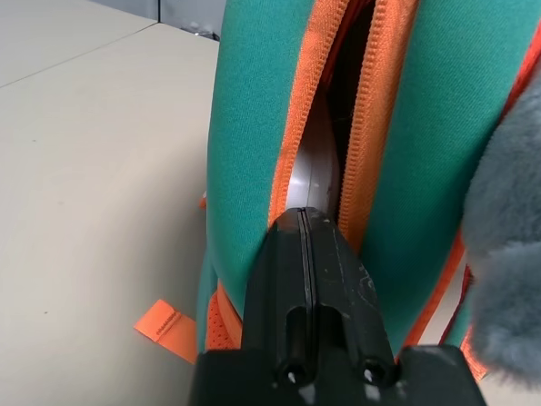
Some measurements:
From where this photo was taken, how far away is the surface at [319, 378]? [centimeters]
6.0cm
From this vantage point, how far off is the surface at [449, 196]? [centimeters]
9.3cm
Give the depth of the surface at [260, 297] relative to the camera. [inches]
3.2in
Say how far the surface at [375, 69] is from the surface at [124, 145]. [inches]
12.9in
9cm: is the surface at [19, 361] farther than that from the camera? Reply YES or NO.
YES
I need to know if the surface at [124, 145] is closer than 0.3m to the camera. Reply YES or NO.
NO
